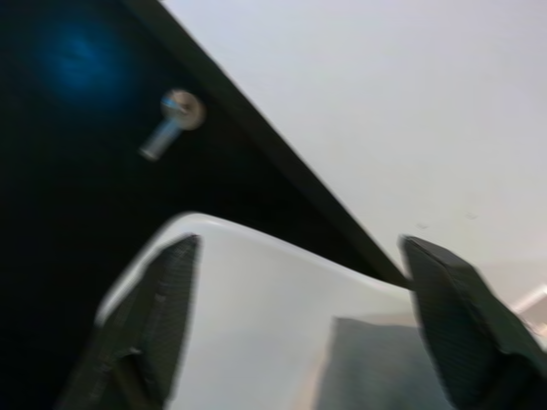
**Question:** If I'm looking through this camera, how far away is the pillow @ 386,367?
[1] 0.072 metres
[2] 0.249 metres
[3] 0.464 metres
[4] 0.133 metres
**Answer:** 3

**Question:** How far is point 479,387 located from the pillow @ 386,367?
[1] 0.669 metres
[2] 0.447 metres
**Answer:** 2

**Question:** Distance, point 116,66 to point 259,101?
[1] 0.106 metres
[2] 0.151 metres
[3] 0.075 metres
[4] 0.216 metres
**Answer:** 4

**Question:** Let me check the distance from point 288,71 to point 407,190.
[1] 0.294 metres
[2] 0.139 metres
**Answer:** 1

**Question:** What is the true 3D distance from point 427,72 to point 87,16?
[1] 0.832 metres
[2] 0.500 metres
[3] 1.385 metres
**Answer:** 2

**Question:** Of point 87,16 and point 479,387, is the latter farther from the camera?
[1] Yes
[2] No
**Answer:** 2

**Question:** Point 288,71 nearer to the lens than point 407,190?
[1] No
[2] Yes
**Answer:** 2

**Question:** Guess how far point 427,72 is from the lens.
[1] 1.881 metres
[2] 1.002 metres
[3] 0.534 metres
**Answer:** 3

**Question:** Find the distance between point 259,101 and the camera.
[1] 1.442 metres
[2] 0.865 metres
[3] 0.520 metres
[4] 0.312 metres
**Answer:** 3

